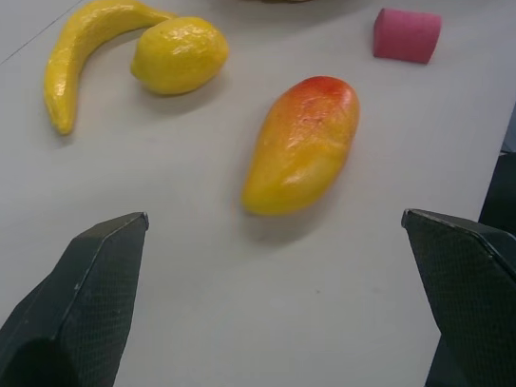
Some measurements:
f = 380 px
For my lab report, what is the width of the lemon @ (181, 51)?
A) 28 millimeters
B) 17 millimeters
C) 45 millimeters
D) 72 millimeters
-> D
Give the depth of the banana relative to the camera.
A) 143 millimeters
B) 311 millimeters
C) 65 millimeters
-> B
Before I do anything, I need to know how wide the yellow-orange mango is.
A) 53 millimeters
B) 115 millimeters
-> A
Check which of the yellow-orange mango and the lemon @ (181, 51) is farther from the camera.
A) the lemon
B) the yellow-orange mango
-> A
